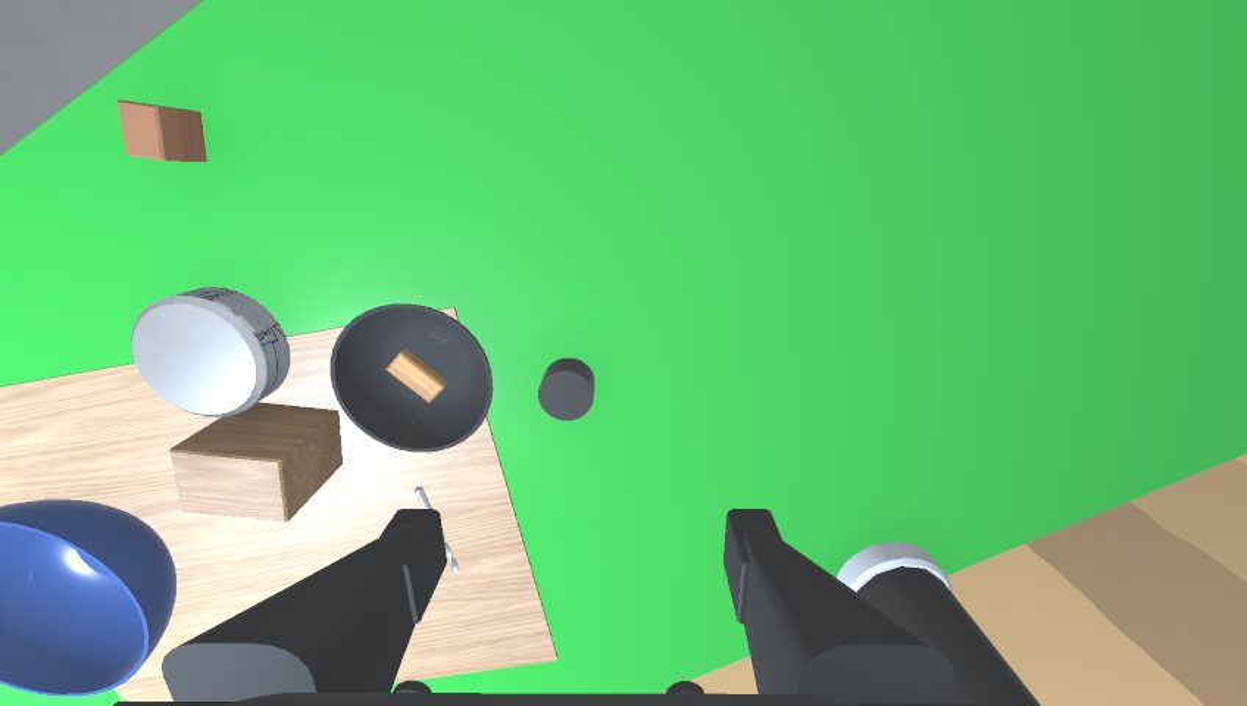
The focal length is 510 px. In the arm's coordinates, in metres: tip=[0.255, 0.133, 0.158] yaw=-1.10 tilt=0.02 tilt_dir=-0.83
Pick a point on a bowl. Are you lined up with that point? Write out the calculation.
Bowl: at (391, 397)
Spot straight below the gripper: (607, 290)
Offset right in the image ≈ -0.158 m
Offset up in the image ≈ -0.076 m
Image right, in the arm's axes = (cos(yaw), sin(yaw)) = (cos(-1.10), sin(-1.10)) = (0.454, -0.891)
Image up, in the arm's axes = (-sin(yaw), cos(yaw)) = (0.891, 0.454)
Move = offset right · image right + offset up · image up = -0.158 · (0.454, -0.891) + (-0.076) · (0.891, 0.454) = (-0.139, 0.106) m
Goal = tip + move = (0.255, 0.133) + (-0.139, 0.106) = (0.116, 0.239) m
Distance to move = √((-0.139)² + 0.106²) = 0.175 m
Lined up (within 0.02 m)? 0.175 ≥ 0.02, so no
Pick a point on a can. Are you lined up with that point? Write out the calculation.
Can: at (211, 350)
Spot straight below the gripper: (607, 290)
Offset right in the image ≈ -0.256 m
Offset up in the image ≈ -0.030 m
Image right, in the arm's axes = (cos(yaw), sin(yaw)) = (cos(-1.10), sin(-1.10)) = (0.454, -0.891)
Image up, in the arm's axes = (-sin(yaw), cos(yaw)) = (0.891, 0.454)
Move = offset right · image right + offset up · image up = -0.256 · (0.454, -0.891) + (-0.030) · (0.891, 0.454) = (-0.143, 0.214) m
Goal = tip + move = (0.255, 0.133) + (-0.143, 0.214) = (0.112, 0.347) m
Distance to move = √((-0.143)² + 0.214²) = 0.257 m
Lined up (within 0.02 m)? 0.257 ≥ 0.02, so no
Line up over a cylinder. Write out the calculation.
Cylinder: at (566, 389)
Spot straight below the gripper: (607, 290)
Offset right in the image ≈ -0.028 m
Offset up in the image ≈ -0.064 m
Image right, in the arm's axes = (cos(yaw), sin(yaw)) = (cos(-1.10), sin(-1.10)) = (0.454, -0.891)
Image up, in the arm's axes = (-sin(yaw), cos(yaw)) = (0.891, 0.454)
Move = offset right · image right + offset up · image up = -0.028 · (0.454, -0.891) + (-0.064) · (0.891, 0.454) = (-0.070, -0.004) m
Goal = tip + move = (0.255, 0.133) + (-0.070, -0.004) = (0.185, 0.129) m
Distance to move = √((-0.070)² + (-0.004)²) = 0.070 m
Already lined up (within 0.02 m)? 0.070 ≥ 0.02, so no
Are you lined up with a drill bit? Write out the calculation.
Drill bit: at (427, 503)
Spot straight below the gripper: (607, 290)
Offset right in the image ≈ -0.145 m
Offset up in the image ≈ -0.170 m
Image right, in the arm's axes = (cos(yaw), sin(yaw)) = (cos(-1.10), sin(-1.10)) = (0.454, -0.891)
Image up, in the arm's axes = (-sin(yaw), cos(yaw)) = (0.891, 0.454)
Move = offset right · image right + offset up · image up = -0.145 · (0.454, -0.891) + (-0.170) · (0.891, 0.454) = (-0.217, 0.052) m
Goal = tip + move = (0.255, 0.133) + (-0.217, 0.052) = (0.038, 0.185) m
Distance to move = √((-0.217)² + 0.052²) = 0.223 m
Lined up (within 0.02 m)? 0.223 ≥ 0.02, so no
